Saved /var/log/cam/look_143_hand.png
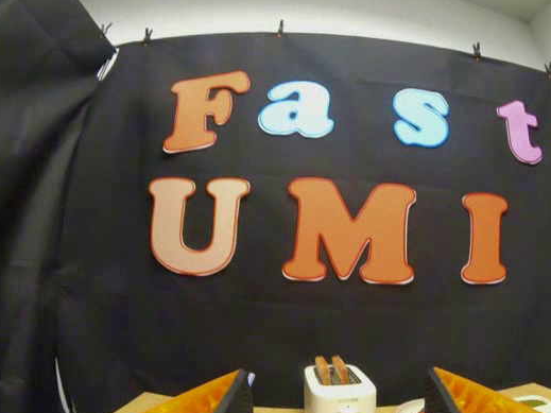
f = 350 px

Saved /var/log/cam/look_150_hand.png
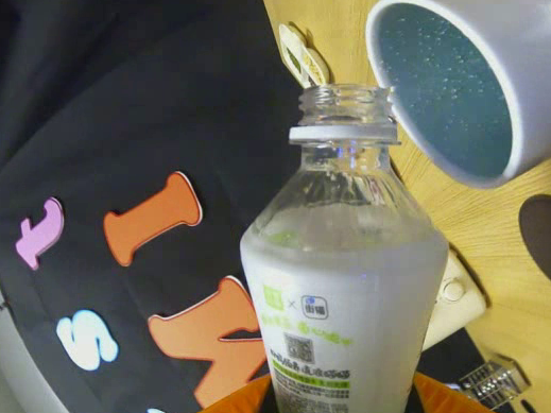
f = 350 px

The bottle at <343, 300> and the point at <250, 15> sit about 101.6 cm from each other.
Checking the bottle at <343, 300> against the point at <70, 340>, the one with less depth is the bottle at <343, 300>.
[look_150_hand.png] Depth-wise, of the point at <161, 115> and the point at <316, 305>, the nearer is the point at <316, 305>.
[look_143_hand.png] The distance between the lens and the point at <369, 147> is 92.3 cm.
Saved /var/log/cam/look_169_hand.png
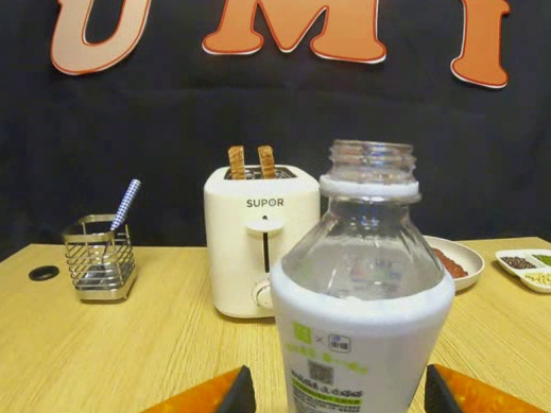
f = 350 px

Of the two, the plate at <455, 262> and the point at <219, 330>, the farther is the plate at <455, 262>.
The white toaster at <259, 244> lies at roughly 33.6 cm from the camera.
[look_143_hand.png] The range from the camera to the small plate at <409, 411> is 60.9 cm.
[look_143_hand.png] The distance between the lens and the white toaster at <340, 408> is 46.6 cm.
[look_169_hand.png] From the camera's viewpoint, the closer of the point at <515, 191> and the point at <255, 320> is the point at <255, 320>.
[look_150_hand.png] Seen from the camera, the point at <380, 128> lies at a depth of 8.8 cm.
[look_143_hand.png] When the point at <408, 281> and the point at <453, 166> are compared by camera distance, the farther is the point at <453, 166>.
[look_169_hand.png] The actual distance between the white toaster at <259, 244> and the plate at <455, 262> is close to 32.5 cm.
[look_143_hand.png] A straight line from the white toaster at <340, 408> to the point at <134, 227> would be 70.0 cm long.
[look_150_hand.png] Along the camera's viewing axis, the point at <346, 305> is 7.8 cm out.
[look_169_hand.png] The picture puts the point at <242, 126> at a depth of 57.4 cm.
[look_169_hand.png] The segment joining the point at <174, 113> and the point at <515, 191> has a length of 72.4 cm.
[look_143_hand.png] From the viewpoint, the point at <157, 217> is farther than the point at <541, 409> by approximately 40.5 cm.
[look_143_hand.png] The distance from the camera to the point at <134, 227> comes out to 87.7 cm.
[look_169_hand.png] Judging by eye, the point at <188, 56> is 54.4 cm from the camera.
